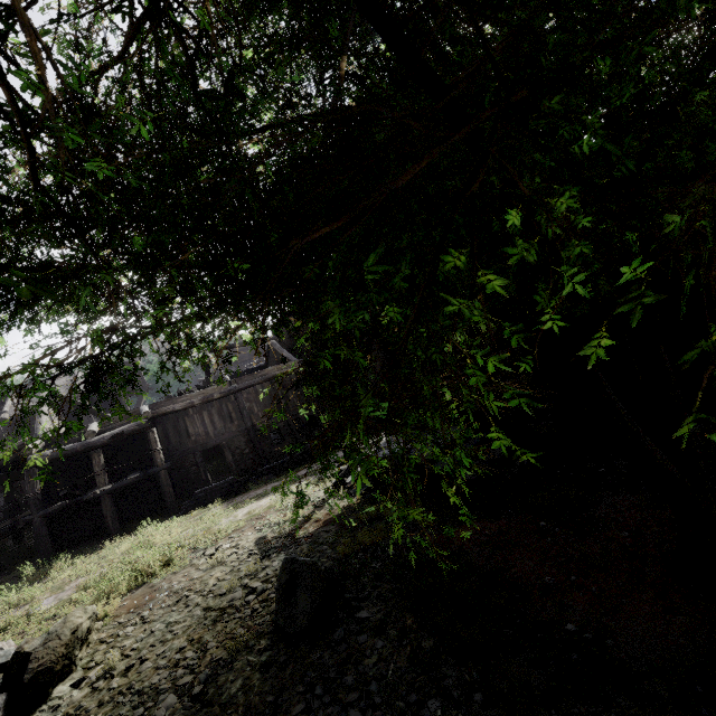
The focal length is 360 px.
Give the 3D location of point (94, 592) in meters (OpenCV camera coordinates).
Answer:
(-7.01, 6.23, 9.52)

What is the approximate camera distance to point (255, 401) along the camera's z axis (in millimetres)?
22016

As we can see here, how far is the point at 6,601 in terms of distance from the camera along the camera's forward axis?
1014 cm

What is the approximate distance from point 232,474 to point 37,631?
12.1 meters

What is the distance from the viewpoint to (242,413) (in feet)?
70.2

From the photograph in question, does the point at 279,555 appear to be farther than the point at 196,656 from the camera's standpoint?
Yes

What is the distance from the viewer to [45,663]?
5.66m

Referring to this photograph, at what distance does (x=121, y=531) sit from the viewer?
52.8 feet

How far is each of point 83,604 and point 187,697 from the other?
6.14m

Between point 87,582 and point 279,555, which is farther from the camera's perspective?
point 87,582

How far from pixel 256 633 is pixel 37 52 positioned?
7269mm

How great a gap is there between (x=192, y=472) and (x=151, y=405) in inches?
168

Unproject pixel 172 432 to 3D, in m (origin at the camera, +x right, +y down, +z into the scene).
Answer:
(-10.10, 4.06, 19.53)

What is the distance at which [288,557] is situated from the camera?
6199mm

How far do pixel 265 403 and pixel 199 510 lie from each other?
7830mm

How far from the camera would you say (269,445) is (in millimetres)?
21688

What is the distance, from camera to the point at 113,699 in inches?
210

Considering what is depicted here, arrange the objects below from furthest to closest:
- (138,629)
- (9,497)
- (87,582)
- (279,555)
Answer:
(9,497) > (87,582) > (279,555) > (138,629)

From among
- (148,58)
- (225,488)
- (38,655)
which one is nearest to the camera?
(148,58)

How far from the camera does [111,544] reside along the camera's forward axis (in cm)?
1401

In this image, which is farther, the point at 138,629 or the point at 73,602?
the point at 73,602

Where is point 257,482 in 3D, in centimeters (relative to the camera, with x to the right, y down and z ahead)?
(-484, 603, 1730)

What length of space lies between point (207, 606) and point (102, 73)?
28.5ft
